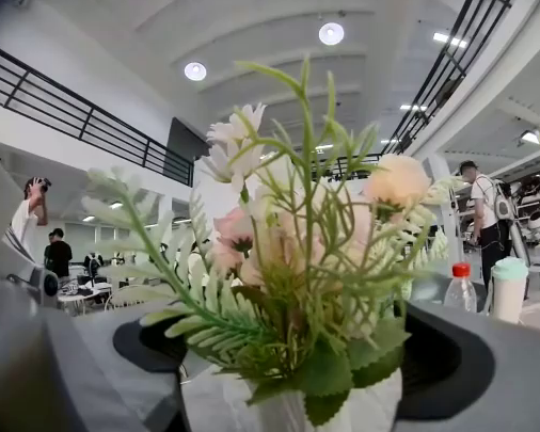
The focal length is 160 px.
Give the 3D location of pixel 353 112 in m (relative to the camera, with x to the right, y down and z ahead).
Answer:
(3.446, -4.458, 5.694)

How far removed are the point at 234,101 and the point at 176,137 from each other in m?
2.595

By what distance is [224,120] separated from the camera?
248.78 inches

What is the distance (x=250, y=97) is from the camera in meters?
5.391

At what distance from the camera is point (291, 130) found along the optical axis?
692.5 cm

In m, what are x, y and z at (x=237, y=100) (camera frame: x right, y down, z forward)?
(-1.310, -4.389, 5.478)

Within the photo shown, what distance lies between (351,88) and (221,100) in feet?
16.020

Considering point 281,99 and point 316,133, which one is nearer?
point 281,99

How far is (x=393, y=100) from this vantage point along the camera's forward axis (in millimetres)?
4520

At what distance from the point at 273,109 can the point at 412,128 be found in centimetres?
498.5

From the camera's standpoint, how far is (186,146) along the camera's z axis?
507.4 cm

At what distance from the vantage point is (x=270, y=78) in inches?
183.32

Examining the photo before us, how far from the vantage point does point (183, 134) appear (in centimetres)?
488.9

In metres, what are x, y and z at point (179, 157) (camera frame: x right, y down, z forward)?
(-2.772, -1.796, 4.561)

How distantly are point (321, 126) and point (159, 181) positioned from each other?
6.693 m

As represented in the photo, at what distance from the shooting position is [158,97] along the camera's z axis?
3.637m

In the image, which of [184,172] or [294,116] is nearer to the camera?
[184,172]

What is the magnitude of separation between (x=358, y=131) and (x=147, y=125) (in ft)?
25.512

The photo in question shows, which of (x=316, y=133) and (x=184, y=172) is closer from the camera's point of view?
(x=184, y=172)

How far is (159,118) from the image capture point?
381.0 centimetres

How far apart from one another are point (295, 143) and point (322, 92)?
9.564ft
